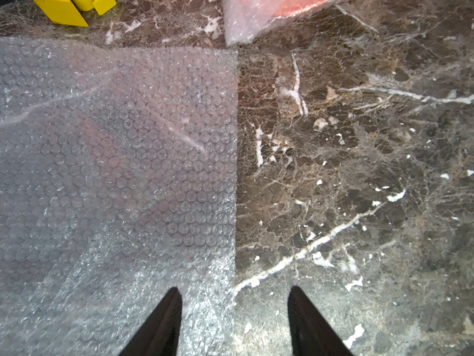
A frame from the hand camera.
Can you tell how far the bubble wrap sheet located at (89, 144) is from the camera? Report lengths in millimeters. Digits only.
211

Which horizontal and vertical shift centers the end effector on the bubble wrap sheet? Report lengths in millimeters. Digits only. Positive means right and up.
-147, 22

